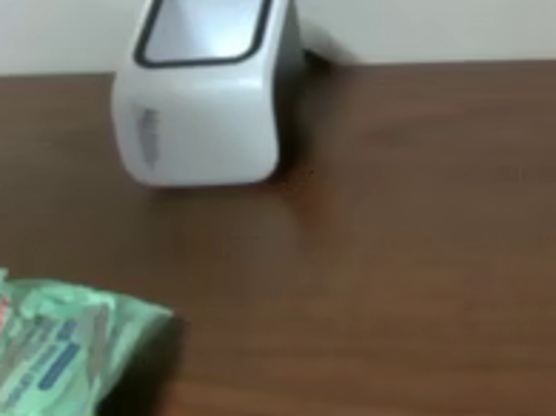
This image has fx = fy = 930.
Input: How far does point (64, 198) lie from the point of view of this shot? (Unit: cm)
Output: 53.8 centimetres.
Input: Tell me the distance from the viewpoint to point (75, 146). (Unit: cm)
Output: 59.0 centimetres.
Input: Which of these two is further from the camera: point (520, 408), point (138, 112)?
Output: Point (138, 112).
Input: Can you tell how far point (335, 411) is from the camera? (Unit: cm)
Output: 34.8 centimetres.
